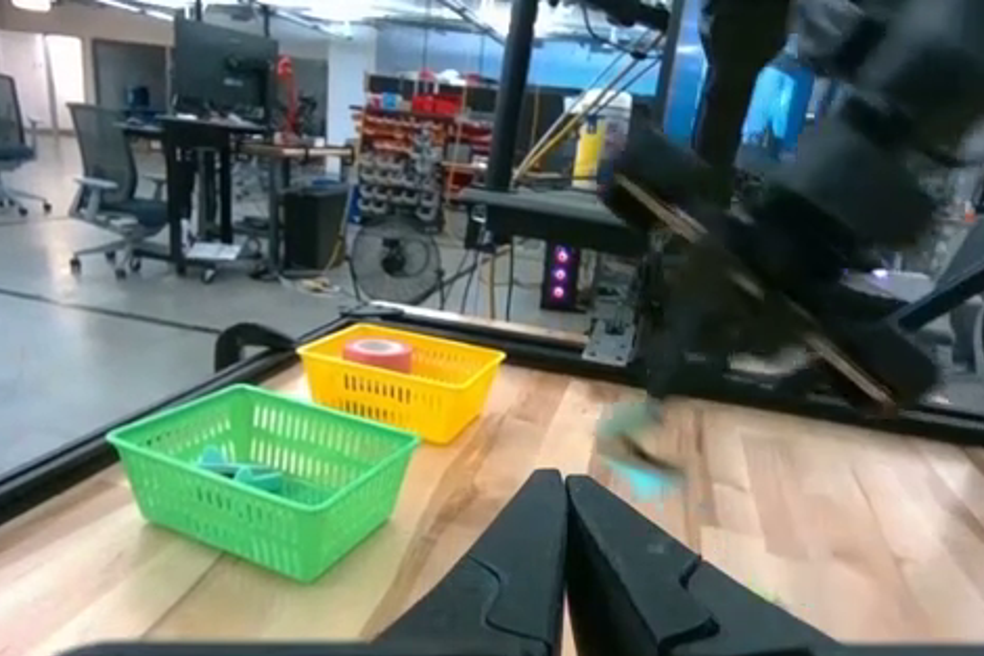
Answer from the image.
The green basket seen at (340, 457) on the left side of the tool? Yes
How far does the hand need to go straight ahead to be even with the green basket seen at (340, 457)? Approx. 373 mm
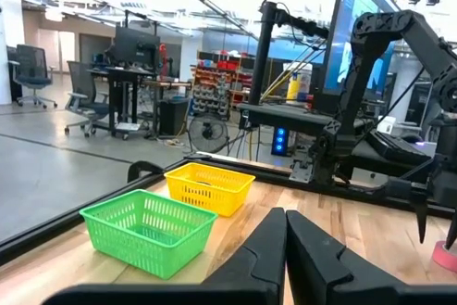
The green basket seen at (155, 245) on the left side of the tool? Yes
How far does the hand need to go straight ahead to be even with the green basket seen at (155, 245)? Approx. 235 mm
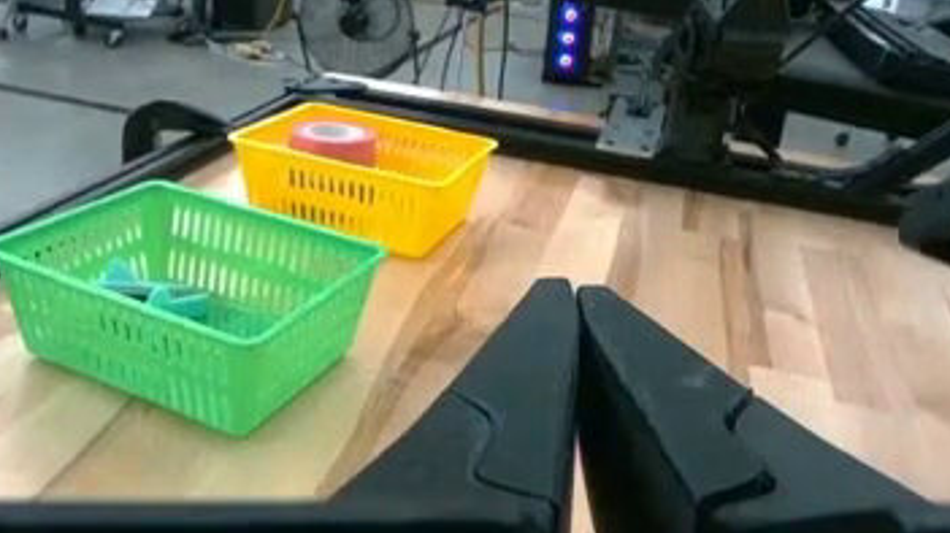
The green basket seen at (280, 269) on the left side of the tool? Yes
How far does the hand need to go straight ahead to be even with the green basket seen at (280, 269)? Approx. 373 mm
